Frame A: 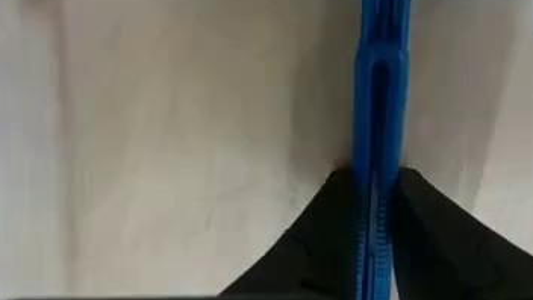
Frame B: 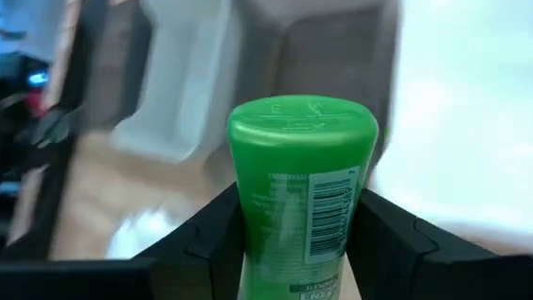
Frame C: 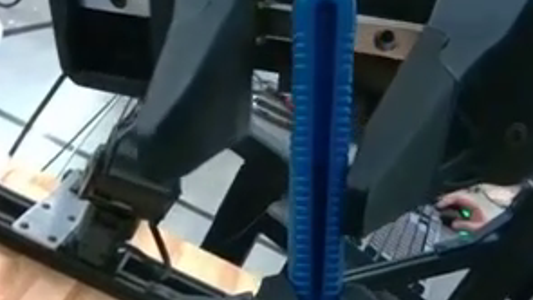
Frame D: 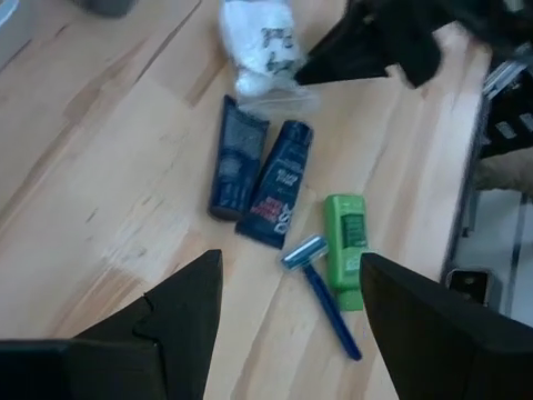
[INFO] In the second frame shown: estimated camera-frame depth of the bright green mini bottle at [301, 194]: 7 cm
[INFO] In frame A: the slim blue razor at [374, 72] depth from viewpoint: 9 cm
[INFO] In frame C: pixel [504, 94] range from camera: 14 cm
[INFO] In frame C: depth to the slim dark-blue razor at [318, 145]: 9 cm
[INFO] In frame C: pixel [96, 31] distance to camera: 19 cm
